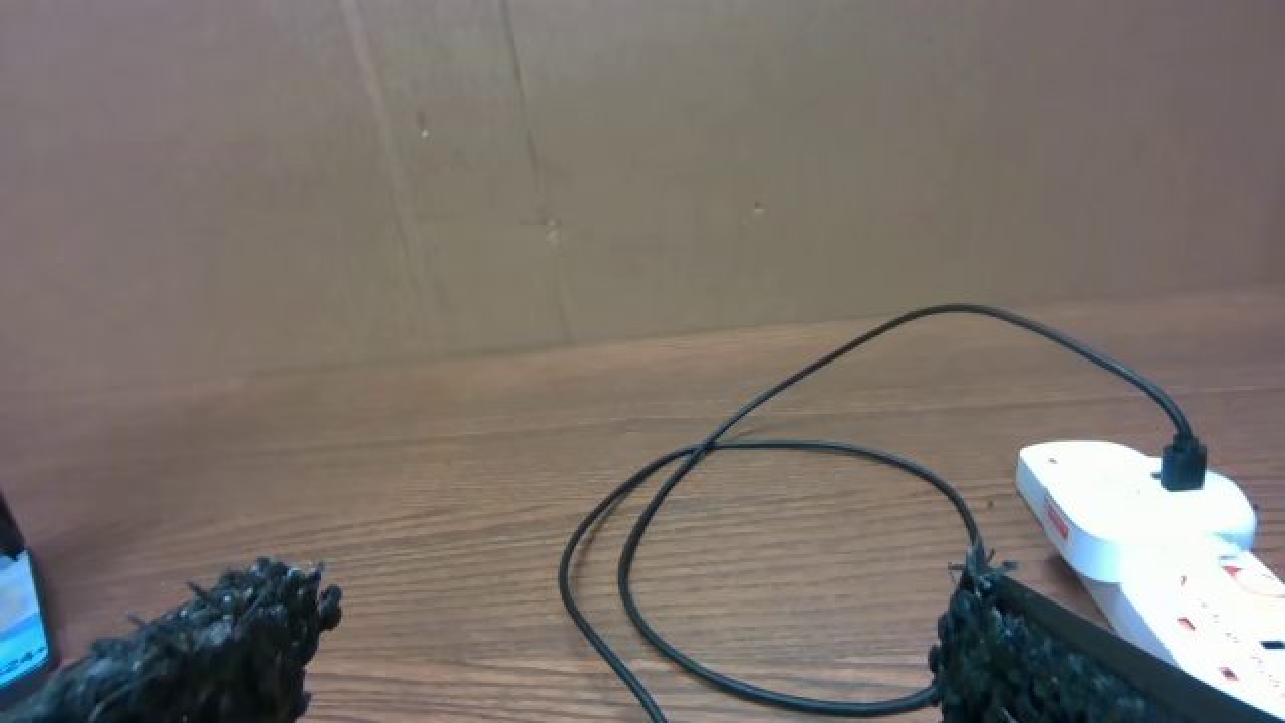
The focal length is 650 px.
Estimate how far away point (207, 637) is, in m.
0.071
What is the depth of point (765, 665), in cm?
29.3
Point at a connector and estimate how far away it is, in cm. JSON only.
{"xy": [1185, 460], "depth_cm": 26.4}
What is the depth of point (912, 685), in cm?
27.3
